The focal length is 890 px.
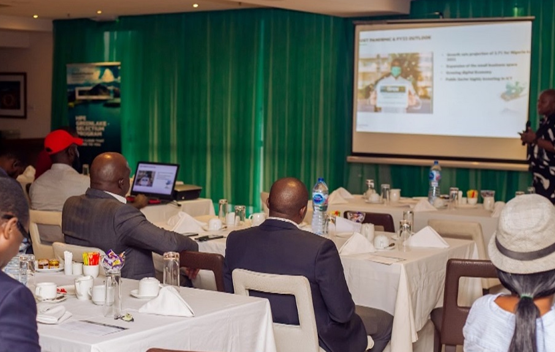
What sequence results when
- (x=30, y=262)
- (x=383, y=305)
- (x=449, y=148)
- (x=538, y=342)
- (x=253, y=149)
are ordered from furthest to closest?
1. (x=253, y=149)
2. (x=449, y=148)
3. (x=383, y=305)
4. (x=30, y=262)
5. (x=538, y=342)

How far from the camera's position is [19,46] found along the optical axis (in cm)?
1518

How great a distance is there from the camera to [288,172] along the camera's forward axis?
460 inches

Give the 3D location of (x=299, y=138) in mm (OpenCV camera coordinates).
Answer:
(290, -485, 11561)

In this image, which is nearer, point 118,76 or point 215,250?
point 215,250

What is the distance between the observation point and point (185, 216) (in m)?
6.01

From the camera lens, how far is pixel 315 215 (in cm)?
588

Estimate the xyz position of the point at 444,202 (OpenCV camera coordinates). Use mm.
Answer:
(1374, 217, 7327)

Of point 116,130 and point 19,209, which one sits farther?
point 116,130

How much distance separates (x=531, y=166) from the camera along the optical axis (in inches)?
334

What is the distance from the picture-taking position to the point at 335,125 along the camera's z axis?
11195 millimetres

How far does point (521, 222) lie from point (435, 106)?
25.8ft

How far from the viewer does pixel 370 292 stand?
4.96 m

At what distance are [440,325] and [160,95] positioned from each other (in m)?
8.74

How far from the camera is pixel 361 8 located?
393 inches

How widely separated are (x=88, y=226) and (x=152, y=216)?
9.04 ft

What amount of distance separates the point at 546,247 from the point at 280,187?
2174mm

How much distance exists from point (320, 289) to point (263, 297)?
273 millimetres

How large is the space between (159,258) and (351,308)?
6.08ft

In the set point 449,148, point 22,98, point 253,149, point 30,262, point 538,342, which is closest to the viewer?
point 538,342

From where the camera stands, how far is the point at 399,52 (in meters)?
10.3

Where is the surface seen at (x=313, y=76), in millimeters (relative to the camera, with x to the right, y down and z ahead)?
(463, -1267, 11321)

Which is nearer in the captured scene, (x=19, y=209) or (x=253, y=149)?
(x=19, y=209)
